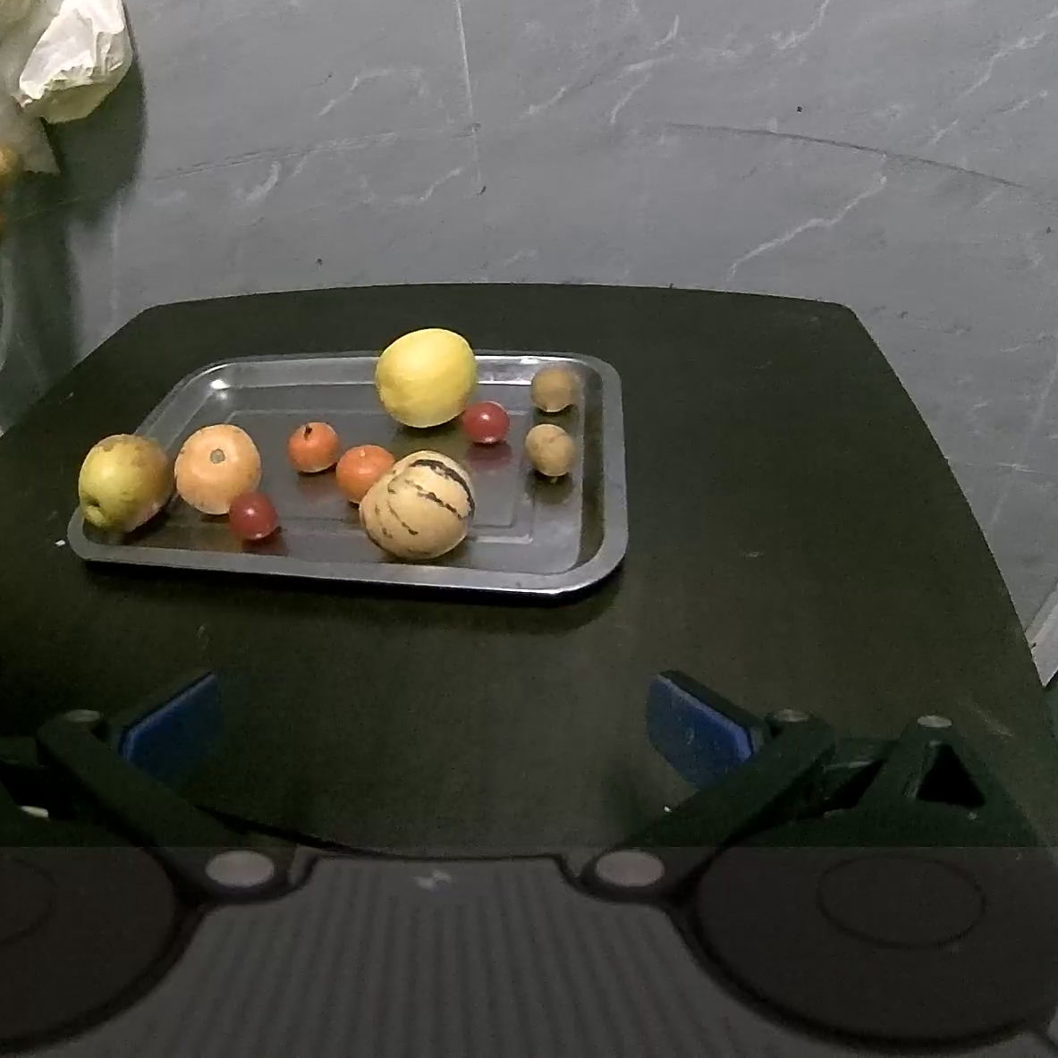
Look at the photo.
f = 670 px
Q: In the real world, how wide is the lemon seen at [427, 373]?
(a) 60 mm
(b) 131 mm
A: a
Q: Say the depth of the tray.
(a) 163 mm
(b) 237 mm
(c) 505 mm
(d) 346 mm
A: d
